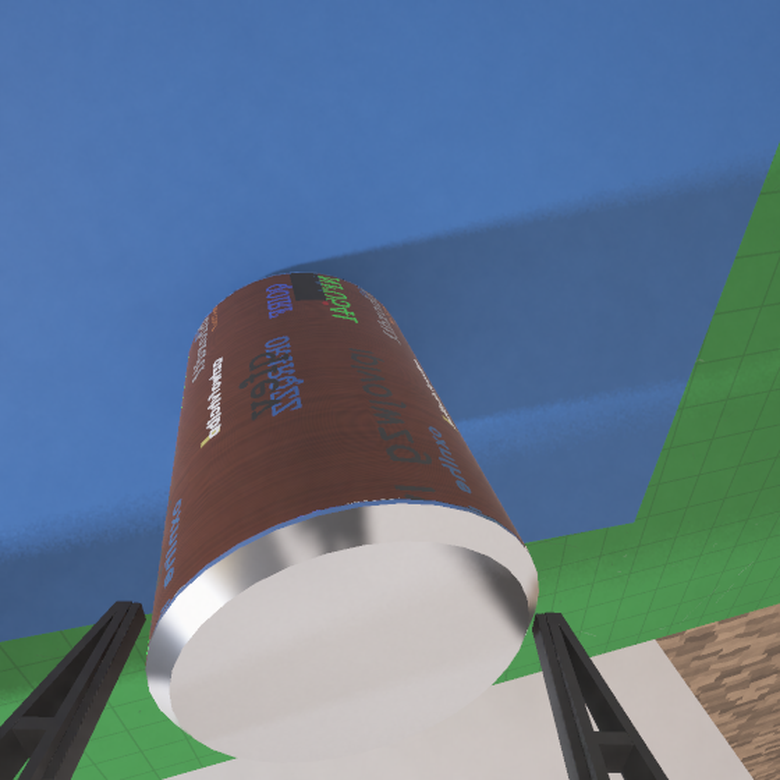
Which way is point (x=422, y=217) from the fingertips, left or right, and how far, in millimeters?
Right by 21 millimeters.
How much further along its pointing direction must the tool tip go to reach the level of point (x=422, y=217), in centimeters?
9.5 centimeters.
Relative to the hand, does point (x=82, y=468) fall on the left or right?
Left.
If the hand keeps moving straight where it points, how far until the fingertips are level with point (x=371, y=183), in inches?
3.5 inches.
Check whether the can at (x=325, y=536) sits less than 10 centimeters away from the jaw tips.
Yes.
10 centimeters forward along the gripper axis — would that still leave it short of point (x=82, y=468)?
No.
